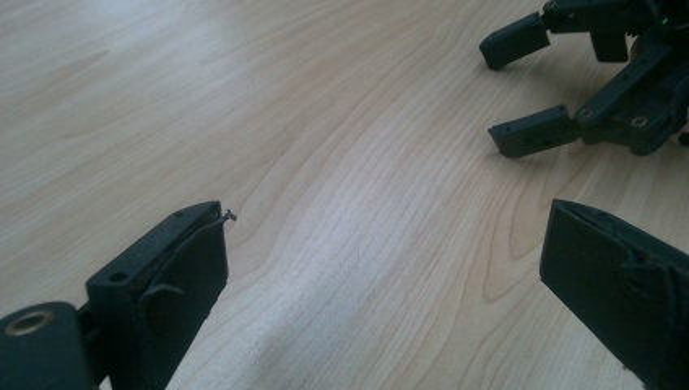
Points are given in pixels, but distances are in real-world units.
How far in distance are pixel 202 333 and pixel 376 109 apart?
0.517ft

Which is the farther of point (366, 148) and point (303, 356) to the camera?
point (366, 148)

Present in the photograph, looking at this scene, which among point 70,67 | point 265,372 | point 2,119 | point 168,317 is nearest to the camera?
point 168,317

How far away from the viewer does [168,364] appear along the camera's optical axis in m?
0.07

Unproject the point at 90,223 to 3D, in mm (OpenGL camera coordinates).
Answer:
(-122, -14, -168)

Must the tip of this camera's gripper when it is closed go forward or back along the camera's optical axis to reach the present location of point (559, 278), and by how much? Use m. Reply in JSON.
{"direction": "back", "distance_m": 0.026}

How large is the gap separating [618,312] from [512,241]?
11.5cm

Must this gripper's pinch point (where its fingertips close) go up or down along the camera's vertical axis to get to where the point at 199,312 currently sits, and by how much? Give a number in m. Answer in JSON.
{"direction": "down", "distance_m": 0.019}

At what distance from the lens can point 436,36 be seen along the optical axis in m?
0.27

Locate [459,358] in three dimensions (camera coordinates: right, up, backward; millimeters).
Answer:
(48, -69, -149)

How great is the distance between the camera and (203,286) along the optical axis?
8.2 cm

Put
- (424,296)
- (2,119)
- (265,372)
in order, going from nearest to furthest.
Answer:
(265,372) < (424,296) < (2,119)

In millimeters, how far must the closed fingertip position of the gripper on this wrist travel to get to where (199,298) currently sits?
57

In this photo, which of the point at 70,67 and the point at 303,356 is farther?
the point at 70,67

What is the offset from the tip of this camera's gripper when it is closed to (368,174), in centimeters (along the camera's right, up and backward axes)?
(0.3, 1.9, -8.2)

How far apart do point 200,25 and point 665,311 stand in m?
0.29

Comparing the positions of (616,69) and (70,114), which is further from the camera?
(616,69)

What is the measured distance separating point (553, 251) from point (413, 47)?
21.2cm

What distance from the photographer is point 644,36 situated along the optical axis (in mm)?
182

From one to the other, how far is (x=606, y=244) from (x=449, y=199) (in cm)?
12.0

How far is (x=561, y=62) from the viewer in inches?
10.45

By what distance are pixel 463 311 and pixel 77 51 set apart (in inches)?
11.07

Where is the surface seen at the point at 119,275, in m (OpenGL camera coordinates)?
(-0.039, -0.014, -0.061)

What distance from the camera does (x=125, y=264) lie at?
0.06 meters

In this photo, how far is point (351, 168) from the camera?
197 mm

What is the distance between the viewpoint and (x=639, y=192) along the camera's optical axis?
0.20 metres

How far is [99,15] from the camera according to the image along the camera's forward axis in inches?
9.85
